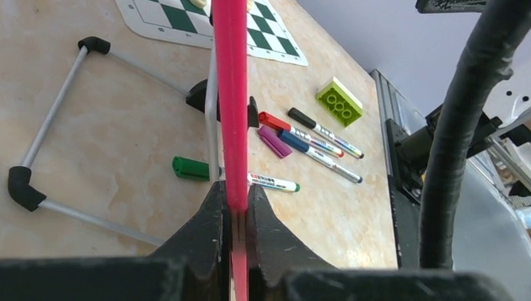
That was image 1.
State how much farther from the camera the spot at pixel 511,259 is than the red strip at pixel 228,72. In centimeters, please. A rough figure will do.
about 70 cm
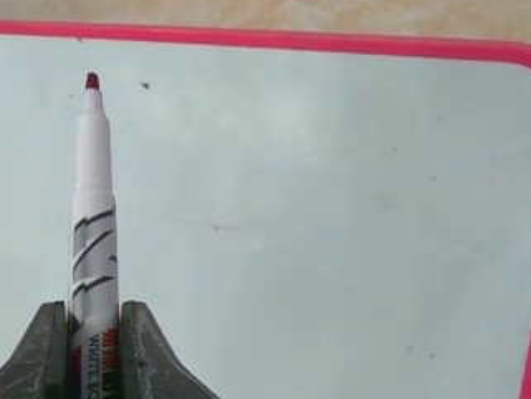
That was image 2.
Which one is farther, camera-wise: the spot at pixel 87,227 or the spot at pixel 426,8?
the spot at pixel 426,8
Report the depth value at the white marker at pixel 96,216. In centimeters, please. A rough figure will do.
about 13 cm
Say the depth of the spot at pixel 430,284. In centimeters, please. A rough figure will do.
about 29 cm
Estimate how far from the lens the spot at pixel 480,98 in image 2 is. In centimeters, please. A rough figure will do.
about 25 cm
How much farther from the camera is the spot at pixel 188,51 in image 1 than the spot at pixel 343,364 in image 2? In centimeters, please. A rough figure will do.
6 cm
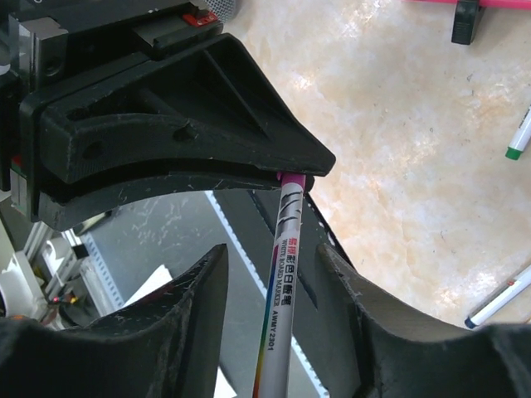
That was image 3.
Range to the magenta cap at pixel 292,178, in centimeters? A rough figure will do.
about 17 cm
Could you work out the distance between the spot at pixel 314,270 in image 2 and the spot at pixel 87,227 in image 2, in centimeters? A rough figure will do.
about 19 cm
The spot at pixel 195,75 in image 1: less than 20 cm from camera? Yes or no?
no
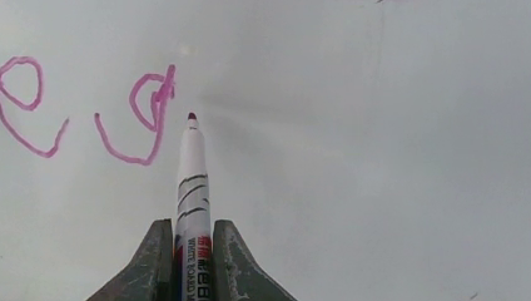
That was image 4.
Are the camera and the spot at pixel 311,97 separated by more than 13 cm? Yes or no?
yes
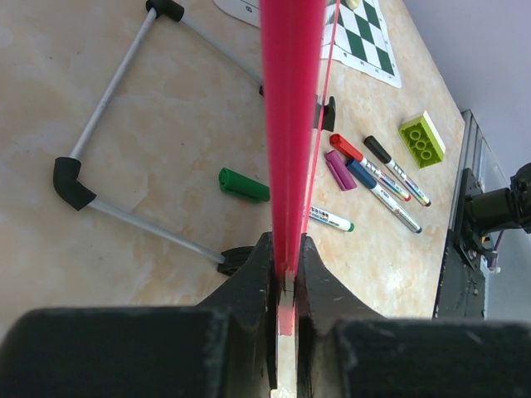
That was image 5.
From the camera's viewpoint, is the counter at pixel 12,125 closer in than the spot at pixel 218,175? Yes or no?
yes
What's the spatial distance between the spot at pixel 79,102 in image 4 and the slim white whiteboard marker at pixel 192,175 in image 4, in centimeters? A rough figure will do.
about 8 cm
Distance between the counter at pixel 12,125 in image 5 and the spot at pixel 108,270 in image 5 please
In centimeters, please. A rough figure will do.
about 8 cm
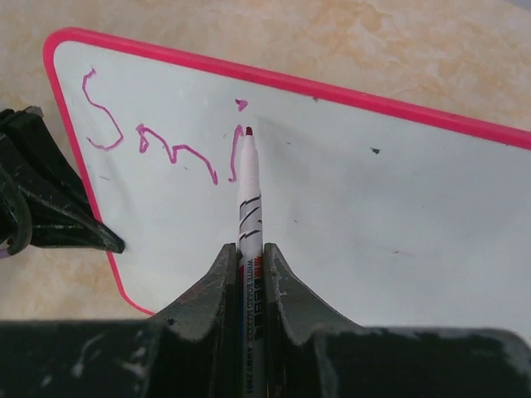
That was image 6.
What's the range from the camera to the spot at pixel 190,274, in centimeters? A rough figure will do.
about 29 cm
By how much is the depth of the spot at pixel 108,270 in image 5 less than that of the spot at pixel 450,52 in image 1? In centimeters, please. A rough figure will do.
65 cm
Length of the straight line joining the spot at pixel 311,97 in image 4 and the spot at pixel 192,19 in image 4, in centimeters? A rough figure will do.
about 5 cm
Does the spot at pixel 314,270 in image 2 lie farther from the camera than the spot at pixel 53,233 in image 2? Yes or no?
no
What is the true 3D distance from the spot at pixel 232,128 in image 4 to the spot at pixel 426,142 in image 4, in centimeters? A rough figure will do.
about 7 cm
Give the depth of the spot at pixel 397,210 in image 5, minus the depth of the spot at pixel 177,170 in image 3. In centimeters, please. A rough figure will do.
24 cm
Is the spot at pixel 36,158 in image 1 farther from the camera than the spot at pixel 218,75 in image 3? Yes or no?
yes
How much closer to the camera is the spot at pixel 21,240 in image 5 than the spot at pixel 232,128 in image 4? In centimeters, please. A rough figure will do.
5 cm
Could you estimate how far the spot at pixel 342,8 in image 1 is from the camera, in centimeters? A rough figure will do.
about 81 cm
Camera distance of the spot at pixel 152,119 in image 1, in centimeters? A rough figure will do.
about 29 cm
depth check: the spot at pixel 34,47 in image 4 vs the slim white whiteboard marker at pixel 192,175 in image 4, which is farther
the spot at pixel 34,47 in image 4
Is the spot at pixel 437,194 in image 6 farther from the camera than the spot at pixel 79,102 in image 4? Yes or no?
no
